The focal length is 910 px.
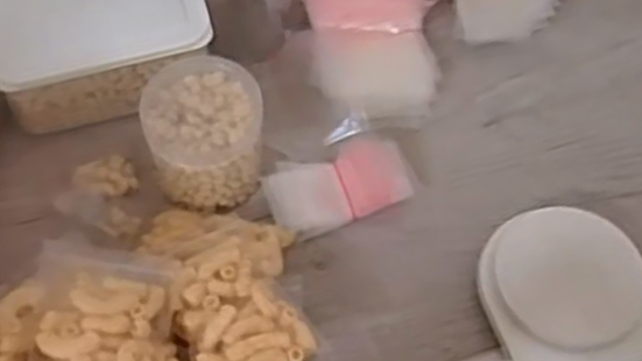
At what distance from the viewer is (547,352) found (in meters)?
0.69

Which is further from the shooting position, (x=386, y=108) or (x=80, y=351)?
(x=386, y=108)

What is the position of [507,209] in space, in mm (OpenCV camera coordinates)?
(156, 24, 780)

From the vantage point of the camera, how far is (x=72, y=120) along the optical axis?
0.77 metres

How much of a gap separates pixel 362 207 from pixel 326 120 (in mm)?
87

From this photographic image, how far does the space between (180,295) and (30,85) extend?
0.23 metres

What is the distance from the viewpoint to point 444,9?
851mm

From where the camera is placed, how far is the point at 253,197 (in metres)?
0.76

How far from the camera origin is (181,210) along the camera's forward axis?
746 mm

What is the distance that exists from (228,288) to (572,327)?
262mm

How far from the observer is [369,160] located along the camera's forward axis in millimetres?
752

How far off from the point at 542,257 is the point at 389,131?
0.17m

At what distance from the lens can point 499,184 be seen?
78.7 centimetres

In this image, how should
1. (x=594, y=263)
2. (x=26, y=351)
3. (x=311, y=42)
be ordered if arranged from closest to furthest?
(x=26, y=351) < (x=594, y=263) < (x=311, y=42)

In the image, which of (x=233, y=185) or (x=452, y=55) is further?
(x=452, y=55)

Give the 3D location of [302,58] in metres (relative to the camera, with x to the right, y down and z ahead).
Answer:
(-0.017, -0.109, 0.813)

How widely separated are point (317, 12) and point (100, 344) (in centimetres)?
38.1

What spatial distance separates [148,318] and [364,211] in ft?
0.71

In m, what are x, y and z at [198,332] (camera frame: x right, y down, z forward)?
(-0.086, 0.106, 0.631)

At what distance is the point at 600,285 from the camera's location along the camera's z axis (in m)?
0.71

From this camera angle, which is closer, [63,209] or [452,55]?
[63,209]

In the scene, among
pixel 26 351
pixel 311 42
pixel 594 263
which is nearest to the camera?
pixel 26 351

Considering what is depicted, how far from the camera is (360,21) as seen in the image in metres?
0.82
